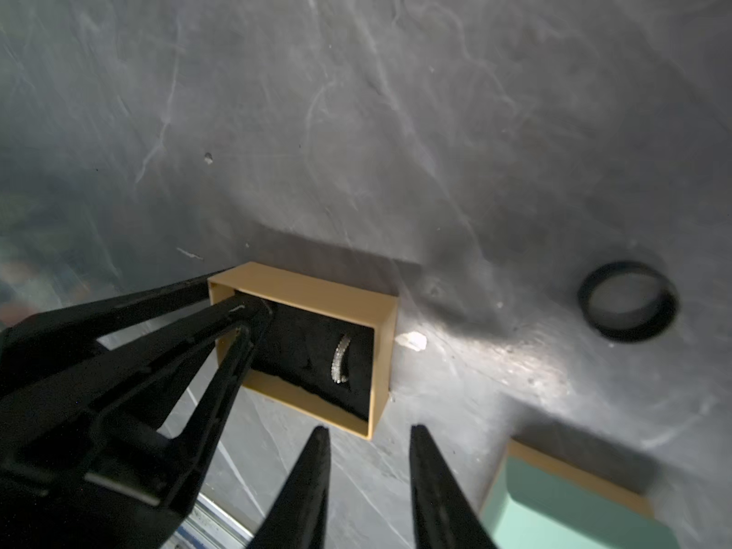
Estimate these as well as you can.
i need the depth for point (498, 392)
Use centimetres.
12.4 cm

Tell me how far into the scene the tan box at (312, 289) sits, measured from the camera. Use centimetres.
13.0 cm

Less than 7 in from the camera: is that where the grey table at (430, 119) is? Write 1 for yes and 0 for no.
1

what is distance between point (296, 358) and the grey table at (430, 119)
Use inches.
4.2 in

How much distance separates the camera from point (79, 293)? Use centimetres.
22.2 cm

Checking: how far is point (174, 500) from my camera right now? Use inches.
4.3 in

